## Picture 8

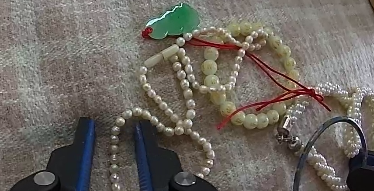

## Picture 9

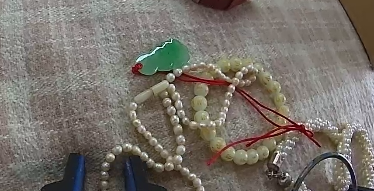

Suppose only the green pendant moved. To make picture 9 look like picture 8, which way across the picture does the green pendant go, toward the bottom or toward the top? Toward the top.
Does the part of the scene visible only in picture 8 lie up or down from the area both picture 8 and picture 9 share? Down.
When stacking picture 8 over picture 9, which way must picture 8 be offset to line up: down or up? Down.
